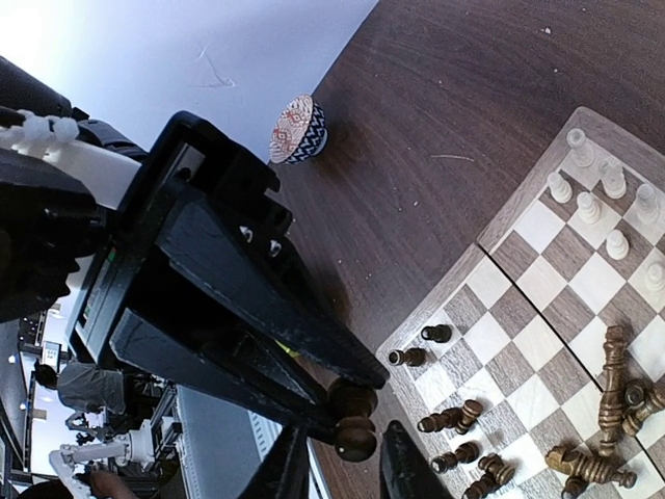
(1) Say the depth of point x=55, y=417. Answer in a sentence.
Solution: From the lens, point x=55, y=417 is about 235.3 cm away.
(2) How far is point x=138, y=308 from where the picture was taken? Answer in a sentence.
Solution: The distance from the camera to point x=138, y=308 is 10.0 cm.
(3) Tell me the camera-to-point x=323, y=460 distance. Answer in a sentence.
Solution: The range from the camera to point x=323, y=460 is 37.4 cm.
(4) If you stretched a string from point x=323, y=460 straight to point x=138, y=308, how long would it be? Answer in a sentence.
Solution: The segment joining point x=323, y=460 and point x=138, y=308 has a length of 36.7 cm.
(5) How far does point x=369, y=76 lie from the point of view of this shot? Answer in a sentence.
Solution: Along the camera's viewing axis, point x=369, y=76 is 48.8 cm out.
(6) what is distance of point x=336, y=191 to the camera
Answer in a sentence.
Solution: Measured from the camera, point x=336, y=191 is 47.9 cm away.
